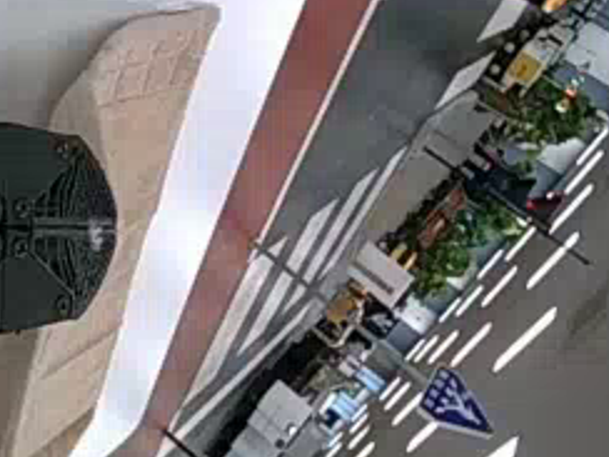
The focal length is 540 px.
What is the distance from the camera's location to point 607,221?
299.27 inches

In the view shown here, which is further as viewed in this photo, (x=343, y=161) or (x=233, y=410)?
(x=233, y=410)

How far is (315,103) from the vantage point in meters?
3.255

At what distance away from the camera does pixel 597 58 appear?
13.350 m

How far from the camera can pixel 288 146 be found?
3351mm

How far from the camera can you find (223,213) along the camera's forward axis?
3144mm

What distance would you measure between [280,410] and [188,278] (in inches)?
341.74

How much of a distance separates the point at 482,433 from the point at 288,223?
214.4 centimetres

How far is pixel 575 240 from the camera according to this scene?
336.90 inches

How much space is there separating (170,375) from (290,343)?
5355mm

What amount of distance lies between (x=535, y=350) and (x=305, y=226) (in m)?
3.412

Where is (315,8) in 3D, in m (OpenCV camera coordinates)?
(0.050, -1.007, 2.470)

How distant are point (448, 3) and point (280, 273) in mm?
2909

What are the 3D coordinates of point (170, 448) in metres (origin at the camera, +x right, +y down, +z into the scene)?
(-1.650, 2.713, 6.631)

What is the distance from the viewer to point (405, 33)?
386.3cm

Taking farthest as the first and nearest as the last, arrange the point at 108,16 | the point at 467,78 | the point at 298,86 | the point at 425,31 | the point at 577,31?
the point at 577,31 → the point at 467,78 → the point at 425,31 → the point at 298,86 → the point at 108,16

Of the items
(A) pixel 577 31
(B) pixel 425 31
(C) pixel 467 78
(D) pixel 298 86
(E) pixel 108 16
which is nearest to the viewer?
(E) pixel 108 16

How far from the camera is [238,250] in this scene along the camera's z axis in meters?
3.873

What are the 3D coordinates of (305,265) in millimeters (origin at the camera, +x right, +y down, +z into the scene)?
(11, 437, 6329)

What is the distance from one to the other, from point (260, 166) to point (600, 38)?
519.93 inches

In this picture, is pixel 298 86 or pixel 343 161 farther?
pixel 343 161

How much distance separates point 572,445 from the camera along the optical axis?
13.238 feet

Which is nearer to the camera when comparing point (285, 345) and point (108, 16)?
point (108, 16)
